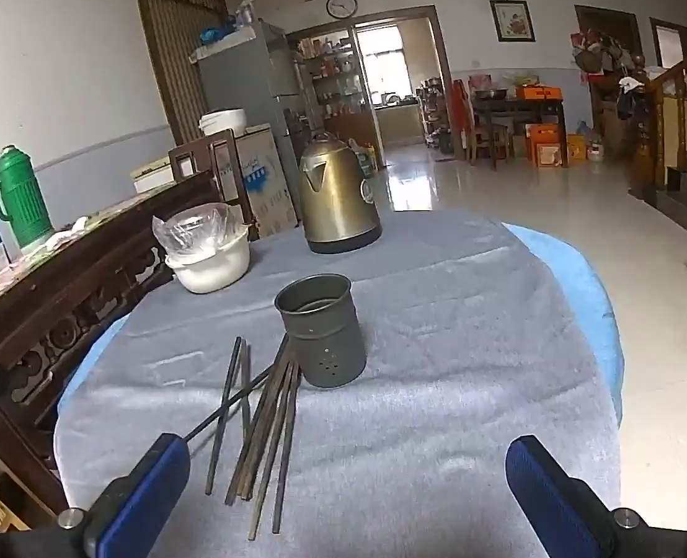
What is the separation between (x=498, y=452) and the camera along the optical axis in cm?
27.3

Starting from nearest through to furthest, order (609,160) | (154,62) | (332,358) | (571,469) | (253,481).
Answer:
(571,469)
(253,481)
(332,358)
(154,62)
(609,160)

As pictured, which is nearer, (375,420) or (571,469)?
(571,469)

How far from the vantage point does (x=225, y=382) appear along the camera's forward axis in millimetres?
446

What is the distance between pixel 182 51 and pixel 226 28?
41.1 centimetres

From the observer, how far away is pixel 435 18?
3679mm

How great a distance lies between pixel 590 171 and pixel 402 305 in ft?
12.38

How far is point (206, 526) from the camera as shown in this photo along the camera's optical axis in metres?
0.26

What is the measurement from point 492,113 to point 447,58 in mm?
901

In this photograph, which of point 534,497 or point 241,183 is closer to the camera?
point 534,497

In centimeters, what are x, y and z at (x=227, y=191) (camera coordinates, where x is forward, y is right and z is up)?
(179.2, -56.9, 44.2)

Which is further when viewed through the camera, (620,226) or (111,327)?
(620,226)

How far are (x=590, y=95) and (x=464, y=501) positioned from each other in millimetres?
5157

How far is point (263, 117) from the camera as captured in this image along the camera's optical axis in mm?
2868

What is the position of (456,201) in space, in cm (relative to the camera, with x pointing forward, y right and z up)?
(284.7, 87.5, 61.5)

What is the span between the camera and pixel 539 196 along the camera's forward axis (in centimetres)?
266.6

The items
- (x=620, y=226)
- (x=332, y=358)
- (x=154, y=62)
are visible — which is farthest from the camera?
(x=154, y=62)

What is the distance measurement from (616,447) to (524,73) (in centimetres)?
480.0

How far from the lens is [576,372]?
1.043ft

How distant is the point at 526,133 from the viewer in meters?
3.76

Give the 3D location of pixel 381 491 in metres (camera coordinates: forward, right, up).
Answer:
(0.270, 0.030, -0.169)

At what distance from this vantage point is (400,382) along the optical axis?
0.38 m

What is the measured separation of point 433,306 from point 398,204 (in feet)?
8.91
